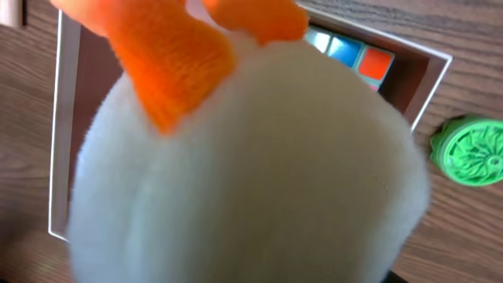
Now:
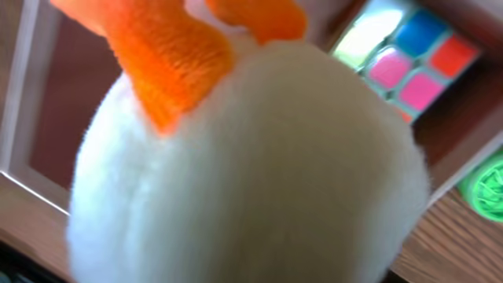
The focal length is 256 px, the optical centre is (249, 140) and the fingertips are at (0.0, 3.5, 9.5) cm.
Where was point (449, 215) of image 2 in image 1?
[439, 189]
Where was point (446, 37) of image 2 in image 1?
[364, 51]
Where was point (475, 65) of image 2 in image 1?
[393, 65]
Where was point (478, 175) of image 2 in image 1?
[444, 148]
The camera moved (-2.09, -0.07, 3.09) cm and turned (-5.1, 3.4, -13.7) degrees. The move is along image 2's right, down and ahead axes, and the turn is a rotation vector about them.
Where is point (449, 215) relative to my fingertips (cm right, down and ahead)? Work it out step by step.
Match in image 1: (439, 189)
Lens distortion: small
Corrected for the turn = (439, 189) rotated by (5.1, -3.4, 13.7) degrees = (400, 204)
Shift in x = 400 − 449 = -49 px
Pixels from centre = 400 − 249 = 151 px
Depth = (focal length × move right − pixels from centre × move ahead) / shift = (256 × (-2.09) − 151 × 3.09) / (-49) = (-535.04 − 466.59) / (-49) = -1001.63 / (-49) = 20.4 cm
Right of the camera ≈ 16.2 cm
Down from the camera ≈ 6.0 cm
From the fingertips = (right, down, depth) − fingertips = (16.2, 6.0, 20.4) − (0.0, 3.5, 9.5) = (16.2, 2.5, 10.9) cm
Is that point where the fingertips would close? no
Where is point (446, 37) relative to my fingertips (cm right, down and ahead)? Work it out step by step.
Match in image 1: (364, 51)
Lens distortion: small
Corrected for the turn = (364, 51) rotated by (5.1, -3.4, 13.7) degrees = (370, 56)
Shift in x = 370 − 446 = -76 px
Pixels from centre = 370 − 249 = 121 px
Depth = (focal length × move right − pixels from centre × move ahead) / shift = (256 × (-2.09) − 121 × 3.09) / (-76) = (-535.04 − 373.89) / (-76) = -908.93 / (-76) = 12.0 cm
Right of the camera ≈ 9.4 cm
Down from the camera ≈ -4.9 cm
From the fingertips = (right, down, depth) − fingertips = (9.4, -4.9, 12.0) − (0.0, 3.5, 9.5) = (9.4, -8.4, 2.5) cm
Is that point where the fingertips would close? no
